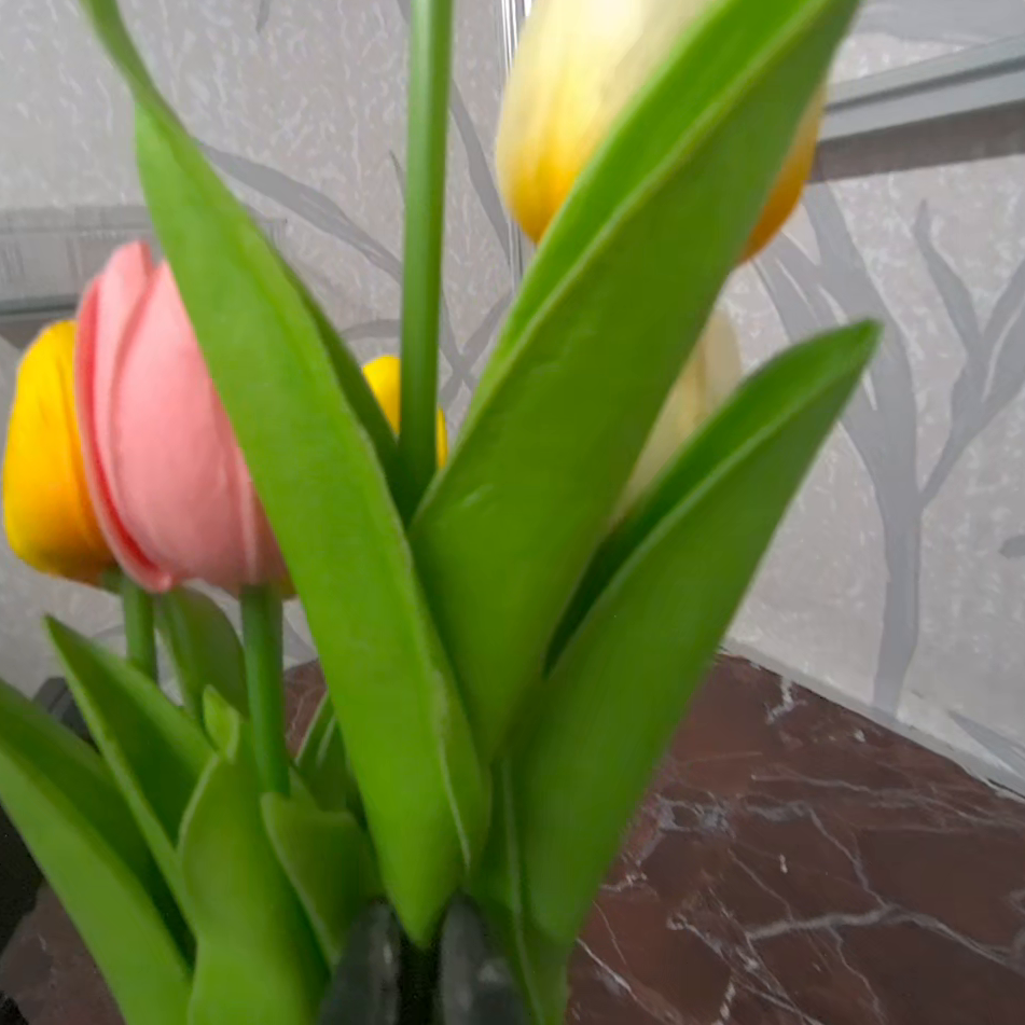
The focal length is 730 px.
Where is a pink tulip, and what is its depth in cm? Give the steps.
Pixel: (174, 496)
Edge pixels: (91, 282), (205, 581)
Span in pixels = sqrt((205 - 91)^2 + (581 - 282)^2) = 320 px
Actual span: about 4.2 cm
Depth = focal length * actual span / span in pixels = 730 * 4.2 / 320 = 9.6 cm
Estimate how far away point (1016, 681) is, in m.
0.474
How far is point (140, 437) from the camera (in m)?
0.092
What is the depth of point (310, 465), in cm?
7.7
